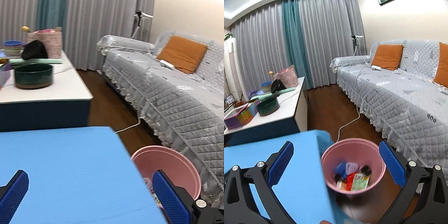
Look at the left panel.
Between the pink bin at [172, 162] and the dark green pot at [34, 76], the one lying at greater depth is the pink bin.
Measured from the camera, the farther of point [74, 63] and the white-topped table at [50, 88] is point [74, 63].
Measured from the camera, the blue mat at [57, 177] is 11.9 inches away.
